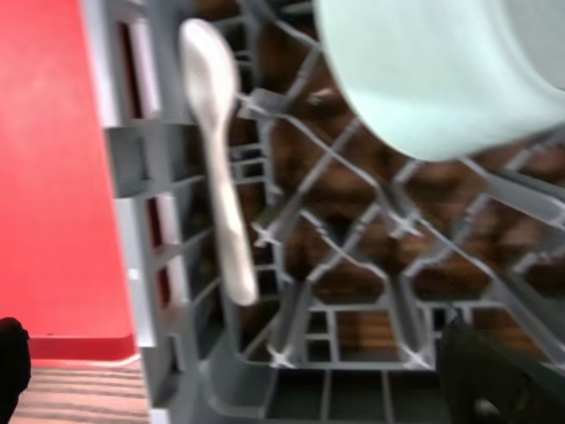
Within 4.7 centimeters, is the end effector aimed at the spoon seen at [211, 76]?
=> yes
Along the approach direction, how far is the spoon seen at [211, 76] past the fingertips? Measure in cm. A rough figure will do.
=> 15
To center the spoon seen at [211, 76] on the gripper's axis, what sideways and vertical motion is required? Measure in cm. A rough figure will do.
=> 1 to the left, 3 up
